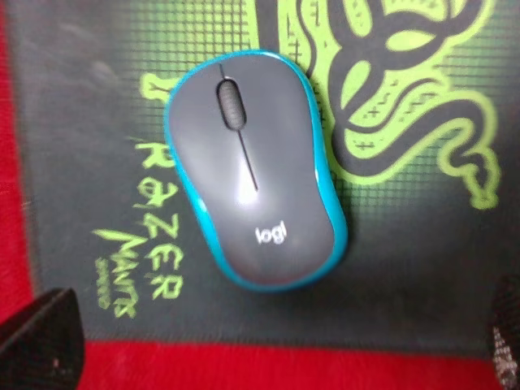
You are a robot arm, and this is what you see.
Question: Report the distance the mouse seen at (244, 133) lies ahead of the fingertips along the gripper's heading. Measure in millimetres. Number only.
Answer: 65

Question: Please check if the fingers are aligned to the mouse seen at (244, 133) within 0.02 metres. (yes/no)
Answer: no

